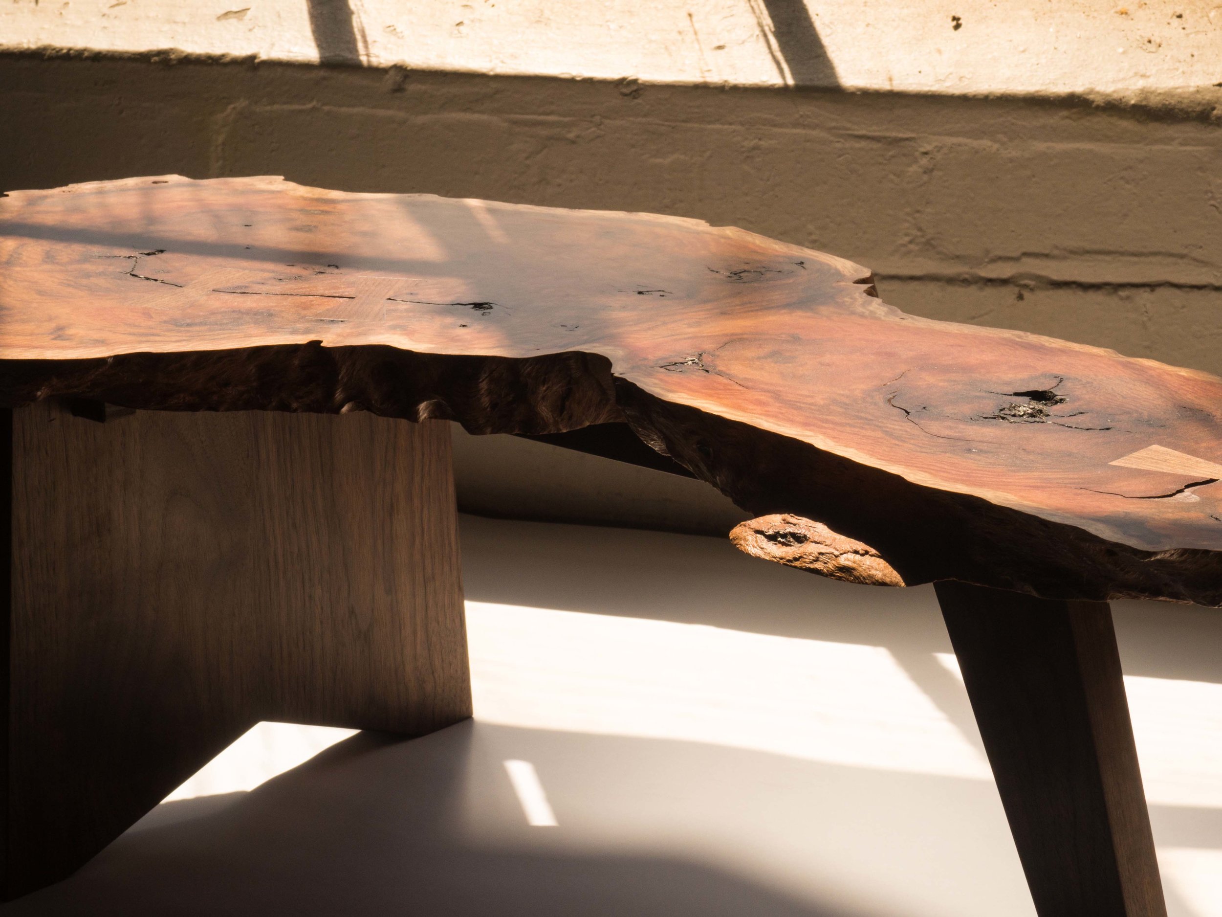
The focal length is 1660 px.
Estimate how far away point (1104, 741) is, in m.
1.263
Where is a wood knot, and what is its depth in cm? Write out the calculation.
Pixel: (813, 549)
Edge pixels: (734, 526), (902, 578)
Span in pixels = √((902 − 734)² + (578 − 526)²) = 176 px
Actual span ≈ 12.0 cm
Depth = focal length × actual span ÷ span in pixels = 1660 × 12.0 ÷ 176 = 113.2 cm
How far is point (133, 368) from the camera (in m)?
1.315
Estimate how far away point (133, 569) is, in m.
1.672
